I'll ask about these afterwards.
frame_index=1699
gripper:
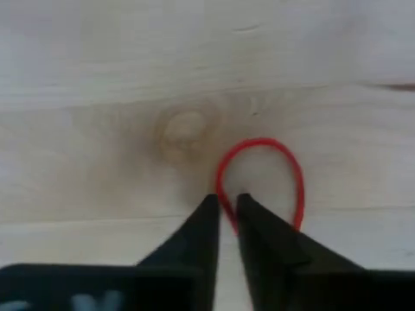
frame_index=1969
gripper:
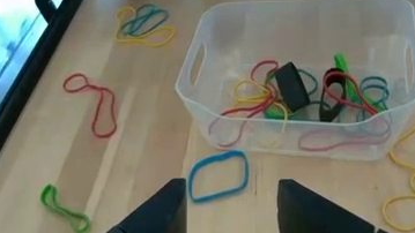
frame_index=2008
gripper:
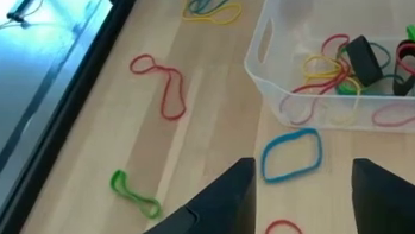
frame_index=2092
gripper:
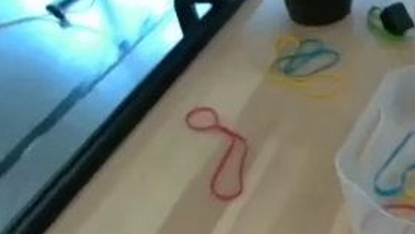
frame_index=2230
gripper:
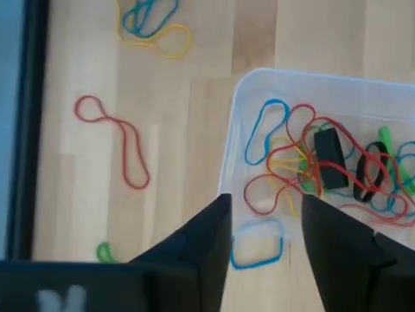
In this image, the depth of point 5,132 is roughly 36 cm.
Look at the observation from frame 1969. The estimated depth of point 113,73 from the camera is 49 cm.
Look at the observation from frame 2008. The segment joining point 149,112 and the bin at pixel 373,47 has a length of 26 cm.
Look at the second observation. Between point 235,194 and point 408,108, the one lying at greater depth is point 235,194.
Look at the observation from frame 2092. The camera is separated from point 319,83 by 52 cm.
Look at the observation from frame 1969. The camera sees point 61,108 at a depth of 47 cm.
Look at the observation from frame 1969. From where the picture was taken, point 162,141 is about 40 cm away.
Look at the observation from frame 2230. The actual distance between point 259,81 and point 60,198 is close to 28 cm.
